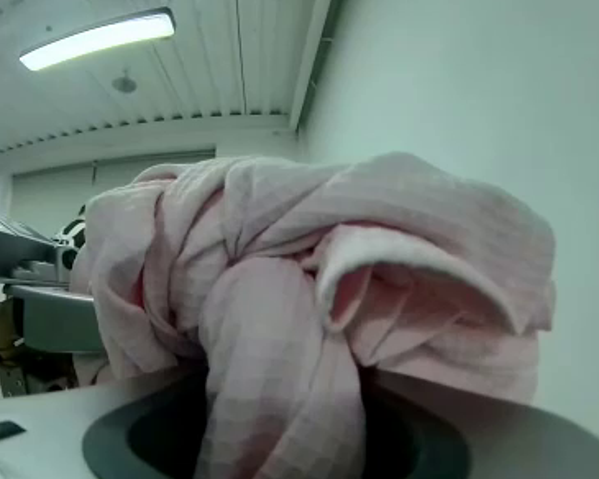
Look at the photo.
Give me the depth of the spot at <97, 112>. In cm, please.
221 cm.
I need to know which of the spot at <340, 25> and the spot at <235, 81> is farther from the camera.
The spot at <235, 81>.
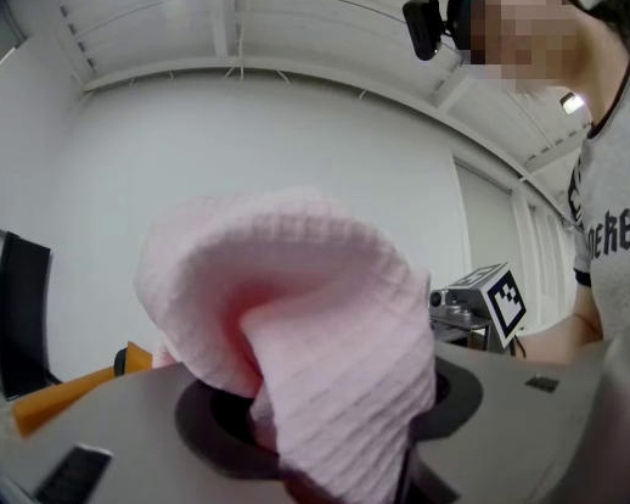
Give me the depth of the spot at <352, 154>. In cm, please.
123 cm.
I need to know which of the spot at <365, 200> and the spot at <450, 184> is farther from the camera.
The spot at <450, 184>.
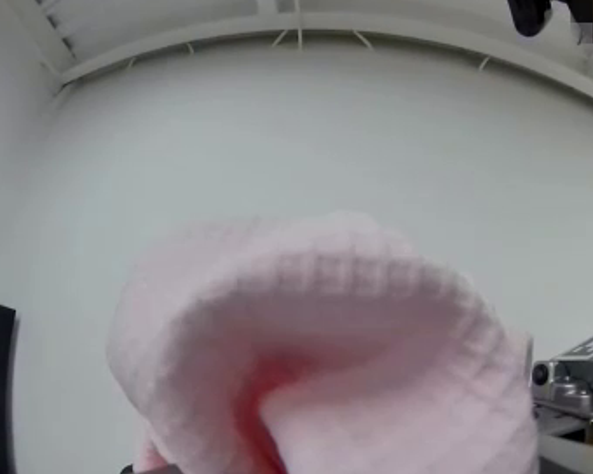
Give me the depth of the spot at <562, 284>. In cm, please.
68 cm.
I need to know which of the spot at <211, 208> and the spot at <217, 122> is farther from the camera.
The spot at <217, 122>.
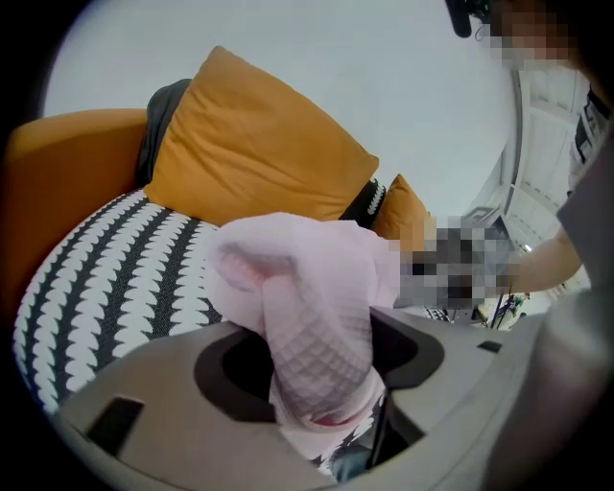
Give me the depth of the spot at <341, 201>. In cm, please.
34 cm.
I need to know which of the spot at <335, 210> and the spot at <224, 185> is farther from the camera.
The spot at <335, 210>.
